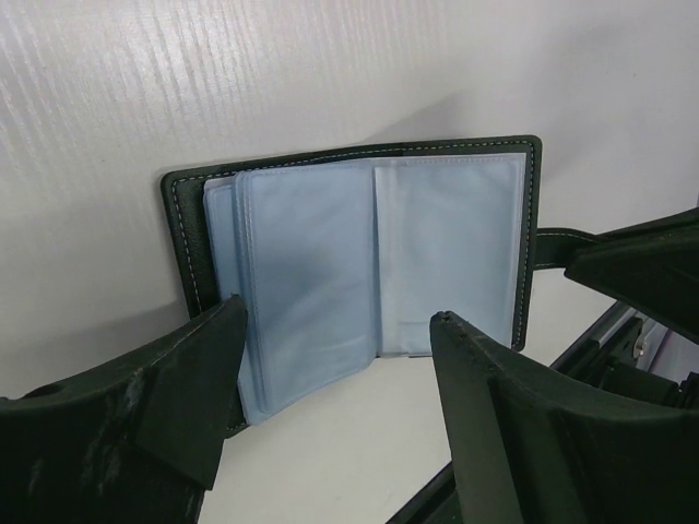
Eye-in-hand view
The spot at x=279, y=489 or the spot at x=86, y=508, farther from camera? the spot at x=279, y=489
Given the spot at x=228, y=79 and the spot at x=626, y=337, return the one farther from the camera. the spot at x=626, y=337
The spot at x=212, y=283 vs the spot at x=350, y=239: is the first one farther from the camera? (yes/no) no
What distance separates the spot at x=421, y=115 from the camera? 0.200 meters
